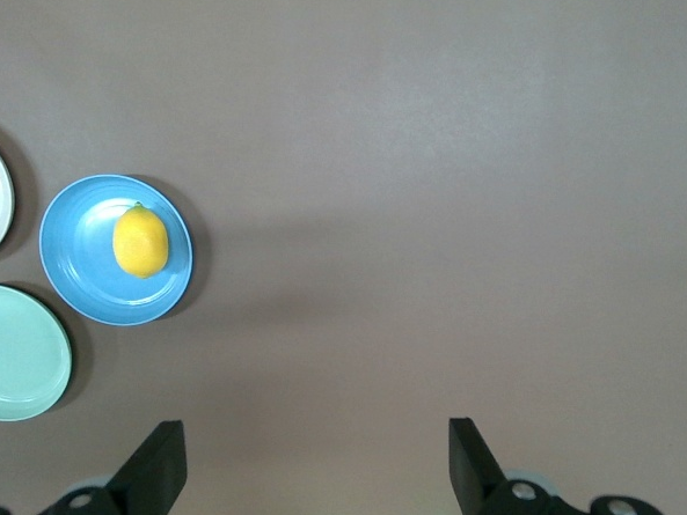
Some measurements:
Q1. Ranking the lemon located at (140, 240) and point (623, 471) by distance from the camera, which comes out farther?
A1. I'd go with point (623, 471).

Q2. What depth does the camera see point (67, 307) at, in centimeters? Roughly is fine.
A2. 62 cm from the camera.

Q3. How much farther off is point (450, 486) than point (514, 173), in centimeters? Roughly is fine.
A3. My estimate is 9 cm.

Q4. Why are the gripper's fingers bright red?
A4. The gripper's fingers are black, not bright red.

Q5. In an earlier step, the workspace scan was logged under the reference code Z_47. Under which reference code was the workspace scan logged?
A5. The workspace scan was logged under the reference code Z_47.

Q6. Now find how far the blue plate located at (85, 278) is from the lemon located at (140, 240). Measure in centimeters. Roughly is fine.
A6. Estimated: 14 cm.

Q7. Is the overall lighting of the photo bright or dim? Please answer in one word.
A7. Dim

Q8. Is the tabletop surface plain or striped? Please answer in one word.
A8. Plain

